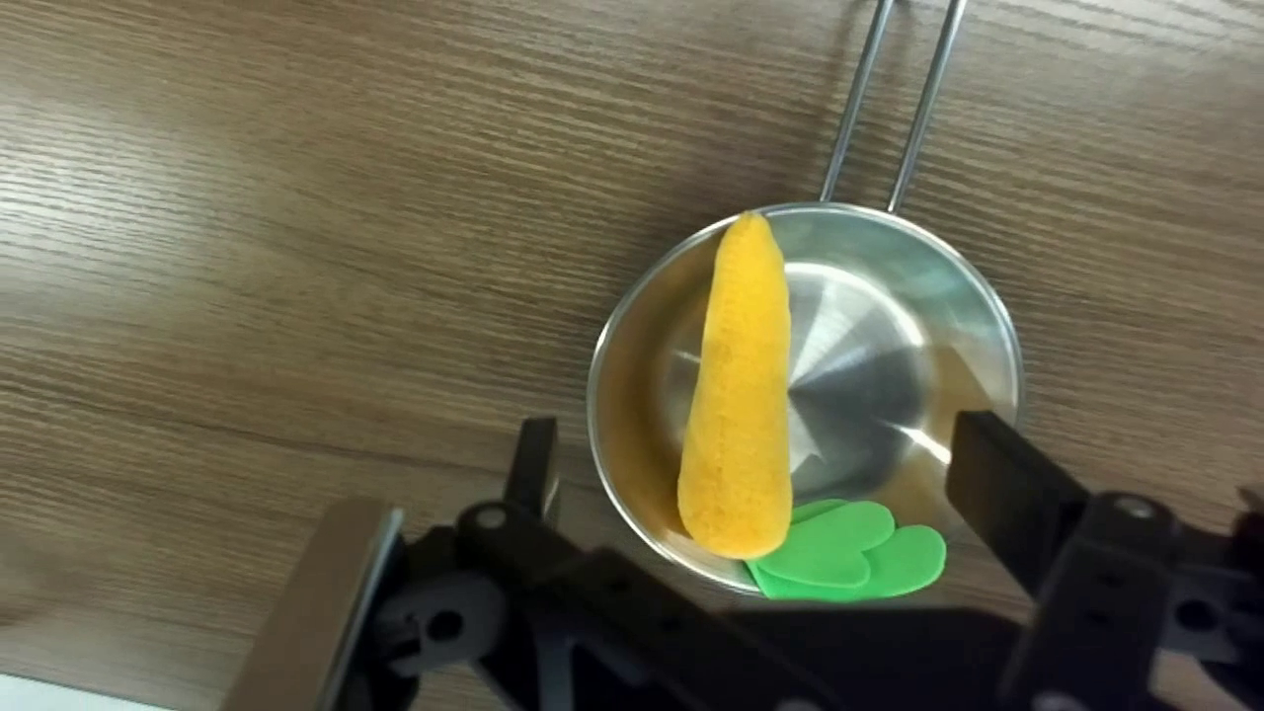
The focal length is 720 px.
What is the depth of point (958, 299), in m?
0.225
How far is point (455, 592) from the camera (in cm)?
11.0
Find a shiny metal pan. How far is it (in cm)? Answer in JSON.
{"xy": [890, 276], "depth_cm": 23.8}
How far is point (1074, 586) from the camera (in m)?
0.093
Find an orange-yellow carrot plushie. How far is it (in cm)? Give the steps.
Location: (737, 416)
Endpoints: (735, 221), (735, 559)
Size in pixels = 559 − 221 = 338 px
Actual size ≈ 9.5 cm
Distance = focal length × actual size ÷ size in pixels = 720 × 9.5 ÷ 338 = 20.2 cm
